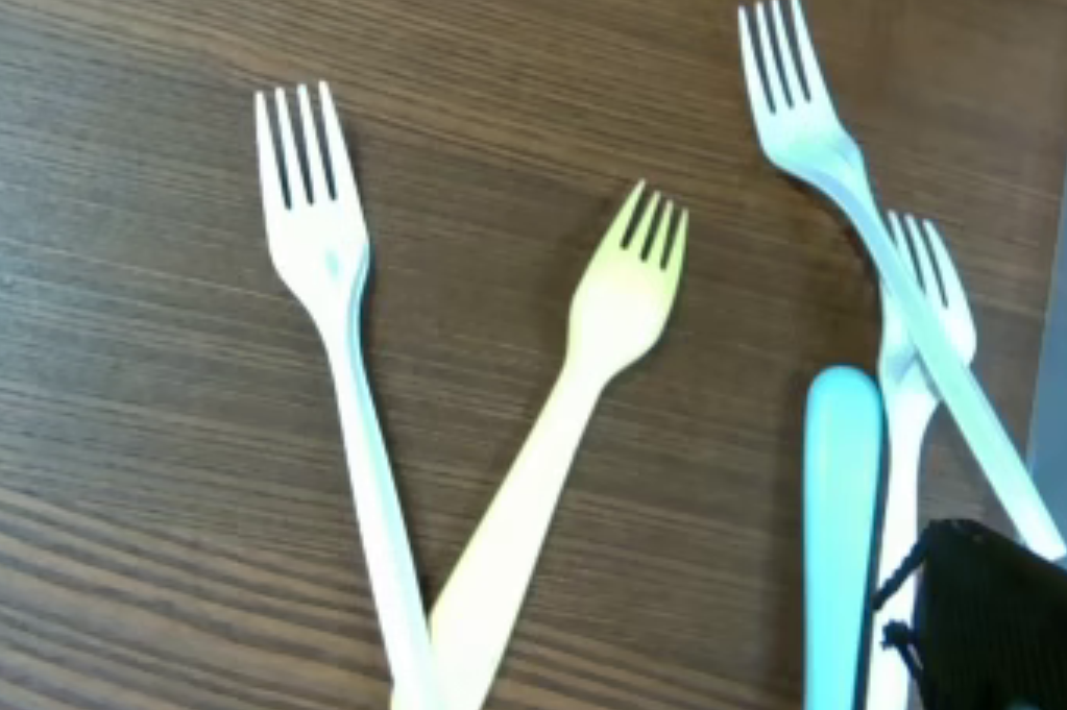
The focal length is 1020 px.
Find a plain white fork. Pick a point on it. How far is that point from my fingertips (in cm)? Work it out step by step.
Where the fingertips would meet: pixel (429, 568), depth: about 9.5 cm
Plain white fork: pixel (317, 226), depth: about 27.5 cm
Forward = object depth - fingertip depth = 27.5 - 9.5 = 18.0 cm
Right of the fingertips: about -3.2 cm
Down from the fingertips: about -2.9 cm
Distance = sqrt(forward^2 + right^2 + down^2) = sqrt(18.0^2 + (-3.2)^2 + (-2.9)^2) = 18.5 cm
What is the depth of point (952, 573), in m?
0.09
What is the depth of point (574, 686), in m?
0.26
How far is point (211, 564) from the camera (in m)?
0.26
